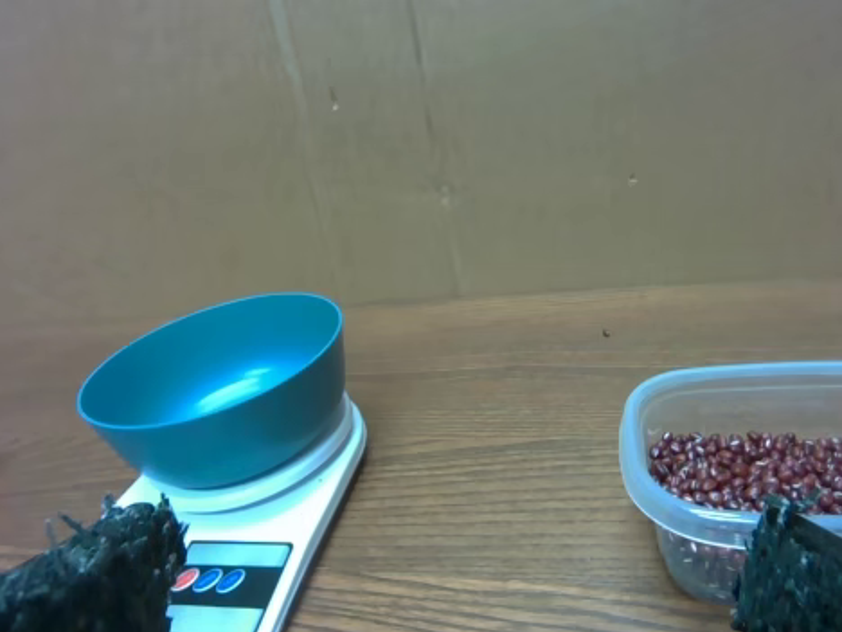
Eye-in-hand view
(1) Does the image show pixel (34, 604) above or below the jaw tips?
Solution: below
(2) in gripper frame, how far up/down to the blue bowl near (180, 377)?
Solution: down by 0.145 m
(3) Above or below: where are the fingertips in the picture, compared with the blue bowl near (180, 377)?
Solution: below
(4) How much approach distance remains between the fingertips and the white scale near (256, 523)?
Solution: 0.190 m
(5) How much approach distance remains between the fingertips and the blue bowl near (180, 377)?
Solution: 0.301 m
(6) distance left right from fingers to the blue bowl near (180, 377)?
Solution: left by 0.217 m
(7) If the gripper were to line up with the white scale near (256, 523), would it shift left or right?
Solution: left
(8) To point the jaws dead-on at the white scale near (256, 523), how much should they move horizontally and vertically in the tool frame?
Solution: left by 0.128 m, down by 0.180 m
